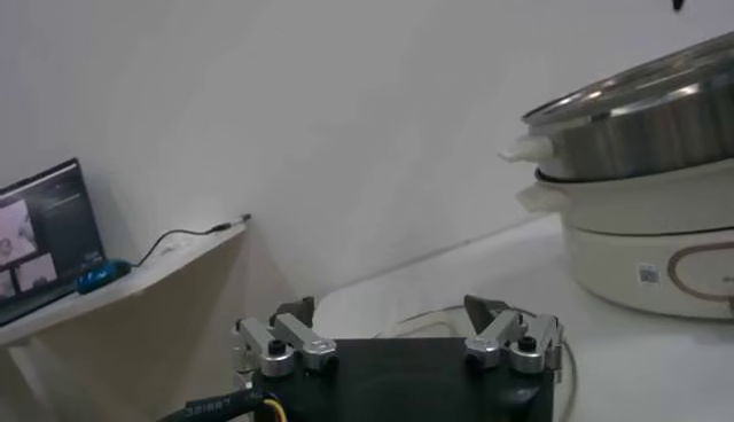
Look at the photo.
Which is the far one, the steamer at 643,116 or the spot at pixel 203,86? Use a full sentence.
In terms of distance to the camera, between the steamer at 643,116 and the spot at pixel 203,86 the larger belongs to the spot at pixel 203,86.
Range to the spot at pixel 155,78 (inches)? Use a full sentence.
The spot at pixel 155,78 appears at a camera distance of 29.9in.
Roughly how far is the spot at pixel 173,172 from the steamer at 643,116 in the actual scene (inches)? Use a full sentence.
Between the spot at pixel 173,172 and the steamer at 643,116, the distance is 31.5in.
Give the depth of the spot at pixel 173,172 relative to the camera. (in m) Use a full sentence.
The spot at pixel 173,172 appears at a camera distance of 0.793m.
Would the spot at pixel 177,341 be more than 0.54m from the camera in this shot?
yes
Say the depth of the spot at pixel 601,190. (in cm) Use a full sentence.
The estimated depth of the spot at pixel 601,190 from the camera is 34.5cm.
